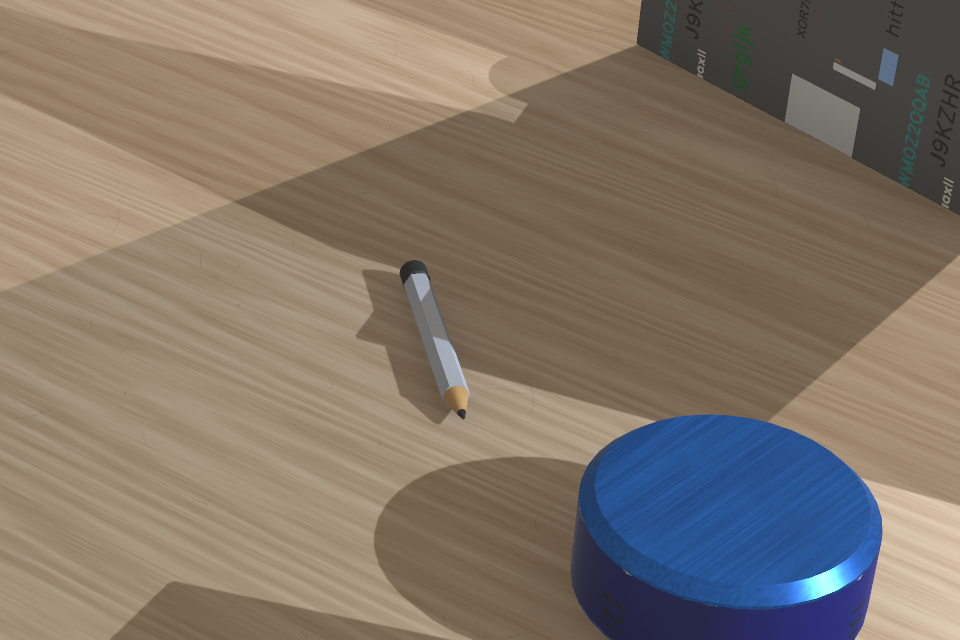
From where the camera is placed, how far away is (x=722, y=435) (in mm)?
678

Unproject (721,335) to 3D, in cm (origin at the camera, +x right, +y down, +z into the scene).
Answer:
(8.1, 0.5, 78.5)

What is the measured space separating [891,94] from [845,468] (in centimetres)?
23.9

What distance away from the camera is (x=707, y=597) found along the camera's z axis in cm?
62.2

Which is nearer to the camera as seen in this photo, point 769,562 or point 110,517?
point 769,562

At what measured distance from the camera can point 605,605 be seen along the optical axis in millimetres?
644

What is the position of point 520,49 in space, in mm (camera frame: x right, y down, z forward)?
(16, -109, 950)

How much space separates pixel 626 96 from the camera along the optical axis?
922mm

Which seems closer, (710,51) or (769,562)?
(769,562)

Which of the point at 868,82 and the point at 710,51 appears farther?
the point at 710,51

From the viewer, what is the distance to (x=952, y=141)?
0.852 m

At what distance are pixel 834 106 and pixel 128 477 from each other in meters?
0.331

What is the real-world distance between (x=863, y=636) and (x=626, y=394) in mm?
128

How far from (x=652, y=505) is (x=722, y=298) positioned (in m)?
0.170

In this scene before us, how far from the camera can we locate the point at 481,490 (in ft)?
2.315

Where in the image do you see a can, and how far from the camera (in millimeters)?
(723, 535), 639 millimeters

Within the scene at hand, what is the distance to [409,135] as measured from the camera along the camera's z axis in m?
0.884

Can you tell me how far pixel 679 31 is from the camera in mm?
938
